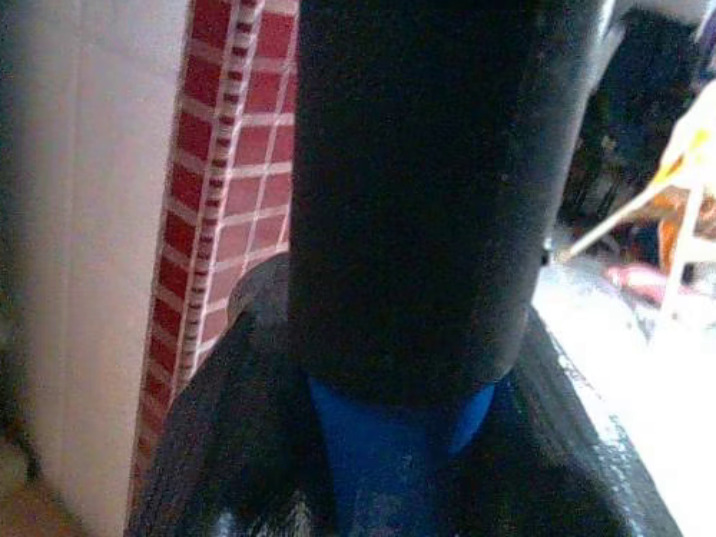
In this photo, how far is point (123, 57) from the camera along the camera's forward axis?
1.871 feet

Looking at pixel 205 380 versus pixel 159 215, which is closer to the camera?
pixel 205 380

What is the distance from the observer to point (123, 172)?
60.9 cm

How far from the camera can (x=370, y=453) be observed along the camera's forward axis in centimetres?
6.2

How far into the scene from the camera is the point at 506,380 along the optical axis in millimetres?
65

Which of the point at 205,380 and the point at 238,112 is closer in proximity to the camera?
the point at 205,380

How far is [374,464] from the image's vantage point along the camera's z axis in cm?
6.2

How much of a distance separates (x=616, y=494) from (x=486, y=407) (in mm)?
14

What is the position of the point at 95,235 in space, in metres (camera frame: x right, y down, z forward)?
(-0.311, -0.039, 0.673)

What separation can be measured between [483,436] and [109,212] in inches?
25.78

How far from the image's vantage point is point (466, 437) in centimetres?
6.3

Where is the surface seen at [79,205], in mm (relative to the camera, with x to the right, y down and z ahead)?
(-337, -76, 685)

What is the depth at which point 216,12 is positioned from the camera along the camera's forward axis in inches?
18.34

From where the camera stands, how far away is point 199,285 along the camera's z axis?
1.842 feet

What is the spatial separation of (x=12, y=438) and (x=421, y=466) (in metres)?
1.06

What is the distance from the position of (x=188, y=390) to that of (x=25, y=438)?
1.04 metres

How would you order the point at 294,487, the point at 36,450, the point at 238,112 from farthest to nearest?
the point at 36,450 → the point at 238,112 → the point at 294,487

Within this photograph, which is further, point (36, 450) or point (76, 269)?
point (36, 450)

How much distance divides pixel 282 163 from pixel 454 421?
53.4 cm

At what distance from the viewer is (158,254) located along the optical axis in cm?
58.9

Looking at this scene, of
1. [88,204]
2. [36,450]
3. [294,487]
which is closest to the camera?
[294,487]

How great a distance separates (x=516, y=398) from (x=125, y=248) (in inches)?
25.02

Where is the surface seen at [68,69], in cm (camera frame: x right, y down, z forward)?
(-33.0, -22.7, 64.1)
